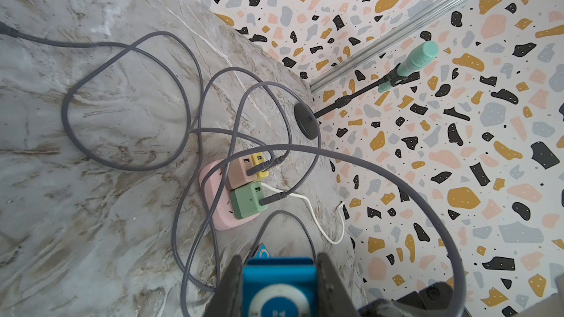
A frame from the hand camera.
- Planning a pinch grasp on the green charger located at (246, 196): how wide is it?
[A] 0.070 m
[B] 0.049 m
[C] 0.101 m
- [B] 0.049 m
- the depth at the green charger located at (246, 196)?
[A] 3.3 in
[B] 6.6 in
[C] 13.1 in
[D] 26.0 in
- [C] 13.1 in
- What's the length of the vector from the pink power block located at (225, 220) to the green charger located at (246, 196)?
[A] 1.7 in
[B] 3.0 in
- [A] 1.7 in
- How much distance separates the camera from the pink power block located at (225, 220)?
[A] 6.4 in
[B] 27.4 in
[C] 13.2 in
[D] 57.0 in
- [C] 13.2 in
